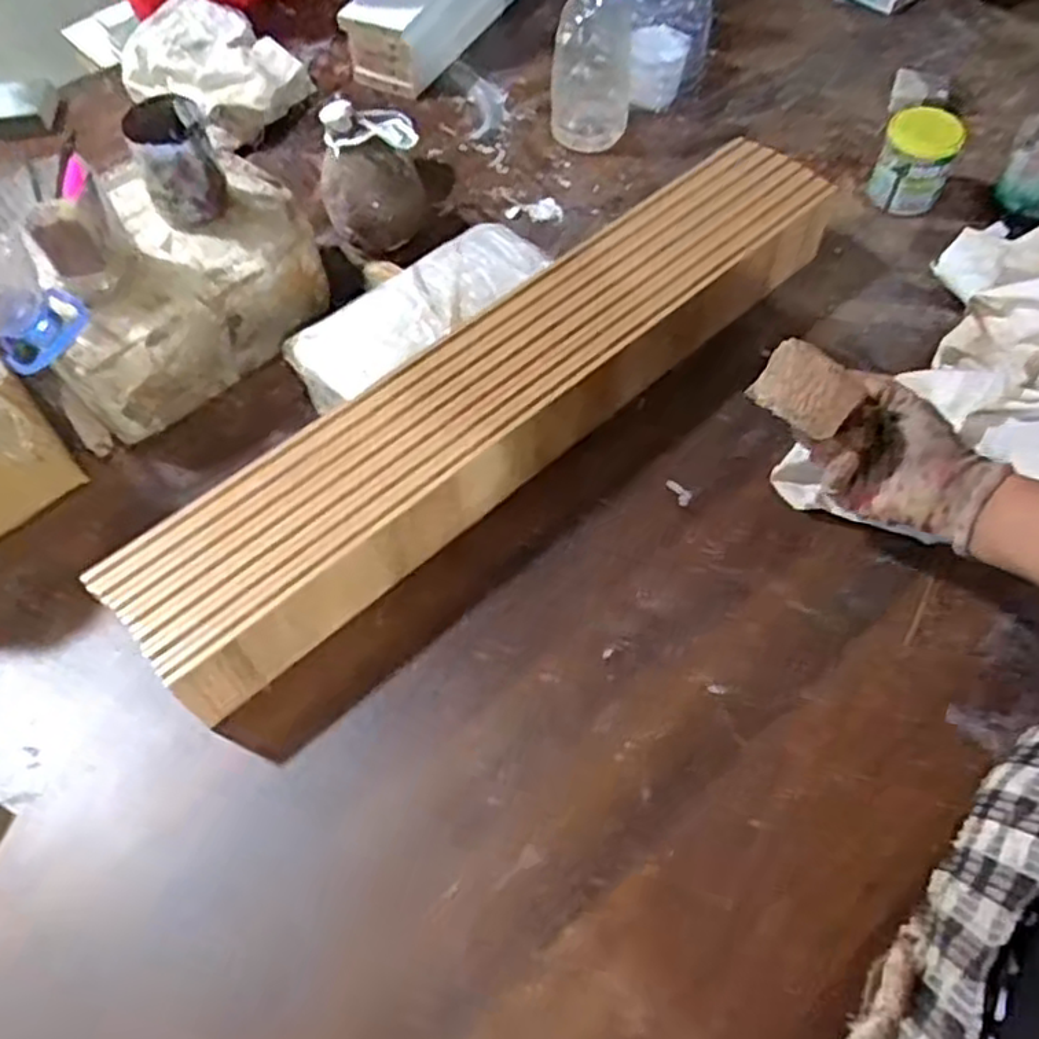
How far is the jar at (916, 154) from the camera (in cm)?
80.3
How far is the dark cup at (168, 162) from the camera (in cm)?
70.2
